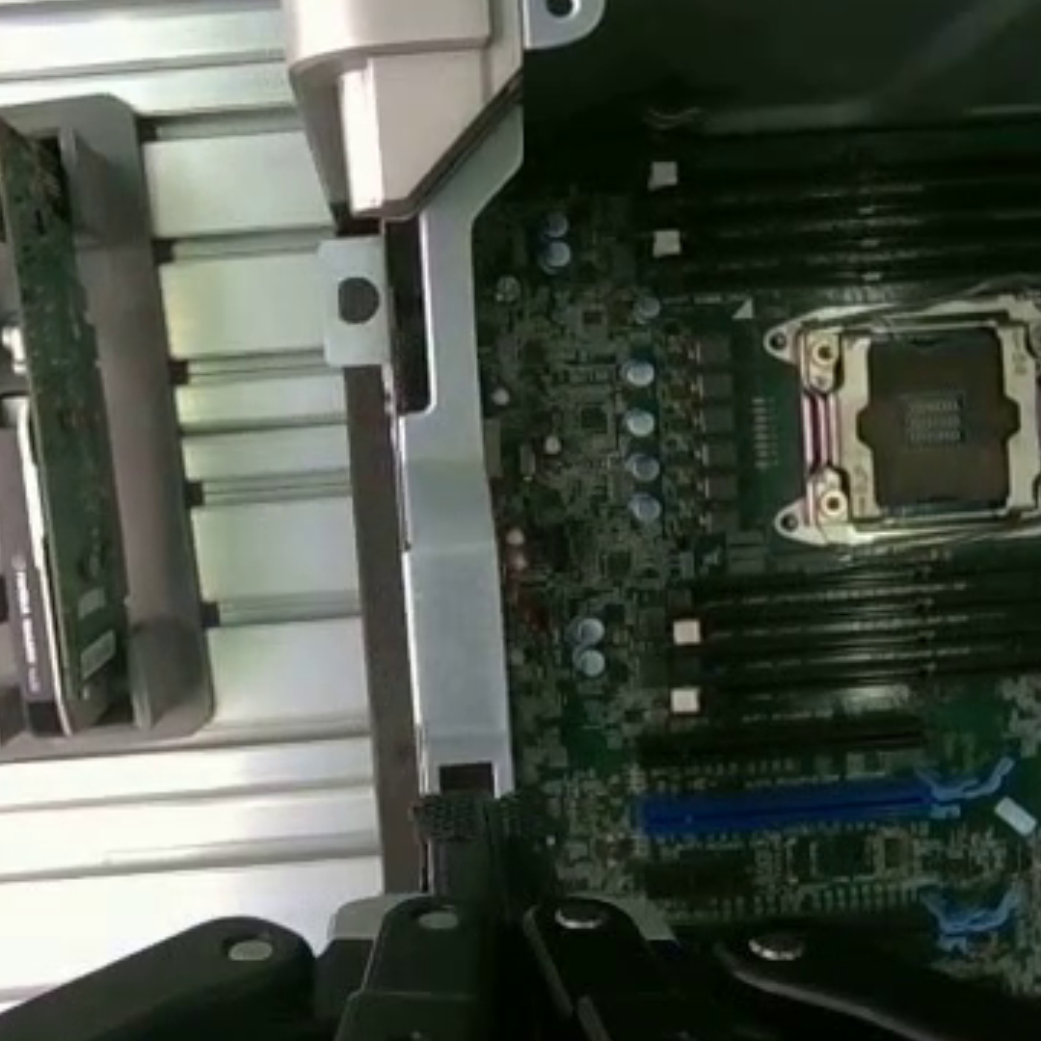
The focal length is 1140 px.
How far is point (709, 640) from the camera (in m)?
0.350
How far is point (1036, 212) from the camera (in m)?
0.348
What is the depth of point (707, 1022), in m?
0.087
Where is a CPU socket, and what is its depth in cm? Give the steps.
Pixel: (935, 403)
Opposite edges: (923, 305), (938, 539)
Size in pixels = sqrt((938 - 923)^2 + (539 - 305)^2) = 234 px
True size ≈ 7.2 cm
Depth = focal length * true size / size in pixels = 1140 * 7.2 / 234 = 35.1 cm
